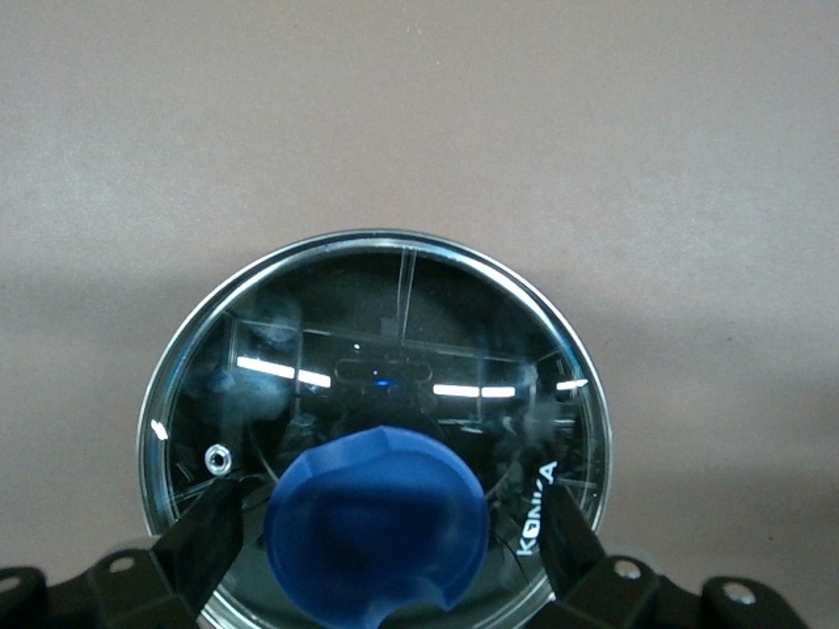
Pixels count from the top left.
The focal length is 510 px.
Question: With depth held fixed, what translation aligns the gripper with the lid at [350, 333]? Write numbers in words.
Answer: left by one inch; up by two inches

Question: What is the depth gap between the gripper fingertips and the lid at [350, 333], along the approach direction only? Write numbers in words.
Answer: one inch

